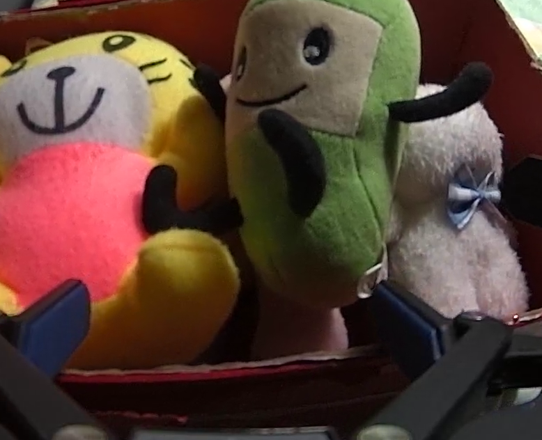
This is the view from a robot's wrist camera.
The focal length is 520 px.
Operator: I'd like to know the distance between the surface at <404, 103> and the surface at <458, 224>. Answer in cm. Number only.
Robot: 6.8
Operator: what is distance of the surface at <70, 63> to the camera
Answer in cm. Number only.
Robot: 21.2
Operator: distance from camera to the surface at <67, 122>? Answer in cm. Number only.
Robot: 19.3
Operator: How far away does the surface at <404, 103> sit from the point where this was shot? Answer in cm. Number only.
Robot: 17.2
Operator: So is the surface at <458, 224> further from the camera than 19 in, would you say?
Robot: no
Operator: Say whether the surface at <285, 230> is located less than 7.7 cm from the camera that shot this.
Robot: no
